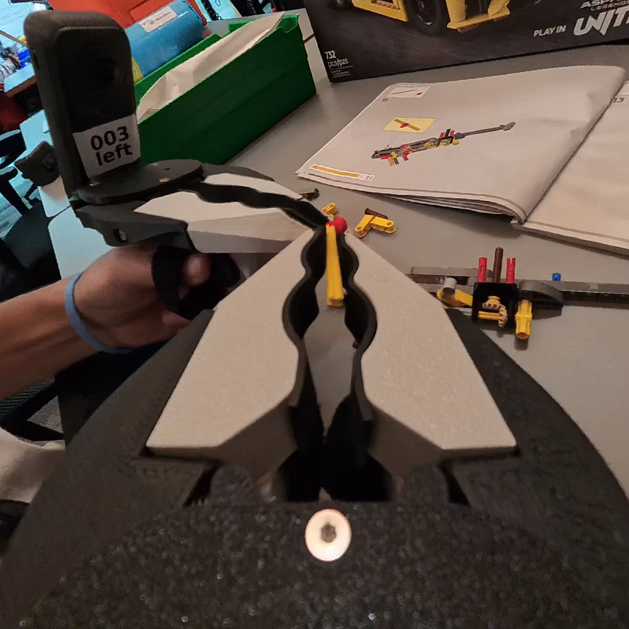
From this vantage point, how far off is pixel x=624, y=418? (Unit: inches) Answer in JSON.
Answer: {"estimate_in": 6.8}
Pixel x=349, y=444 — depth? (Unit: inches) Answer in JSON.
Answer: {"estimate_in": 8.1}
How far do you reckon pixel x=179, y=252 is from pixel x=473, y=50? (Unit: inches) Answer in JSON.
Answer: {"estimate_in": 17.1}
